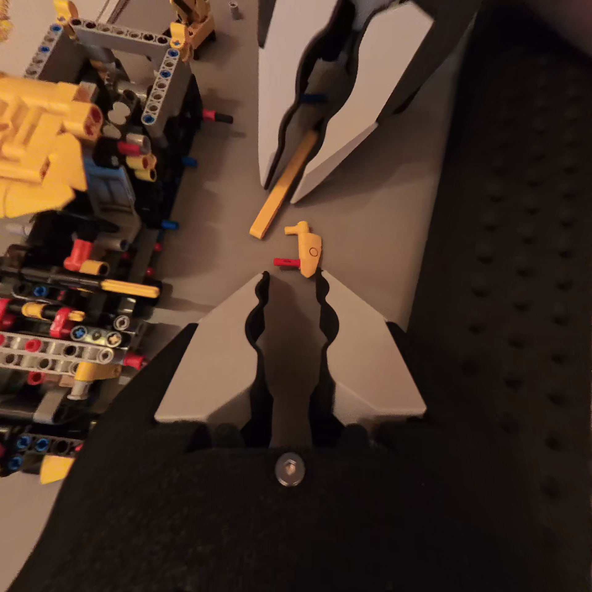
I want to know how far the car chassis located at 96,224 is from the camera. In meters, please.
0.120 meters
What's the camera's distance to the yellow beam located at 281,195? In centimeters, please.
16.3 centimeters
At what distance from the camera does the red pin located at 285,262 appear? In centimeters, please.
15.1 centimeters
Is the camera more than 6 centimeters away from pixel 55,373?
Yes
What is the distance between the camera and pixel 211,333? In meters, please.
0.089 meters
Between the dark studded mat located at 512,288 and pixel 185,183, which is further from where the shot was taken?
Pixel 185,183
